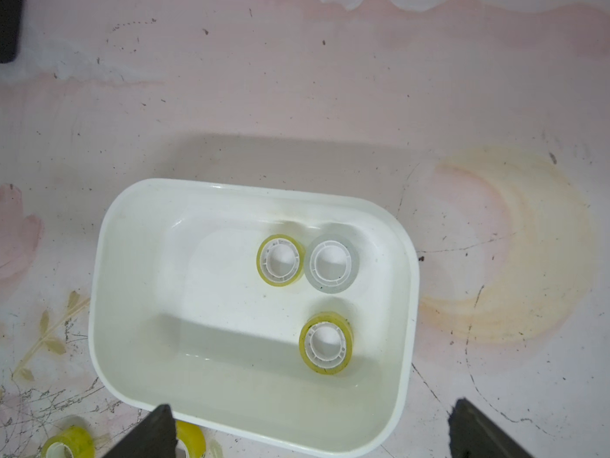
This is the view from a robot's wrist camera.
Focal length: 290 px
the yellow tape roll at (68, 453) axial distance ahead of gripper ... 116mm
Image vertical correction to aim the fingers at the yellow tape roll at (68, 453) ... down
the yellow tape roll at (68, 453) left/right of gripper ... left
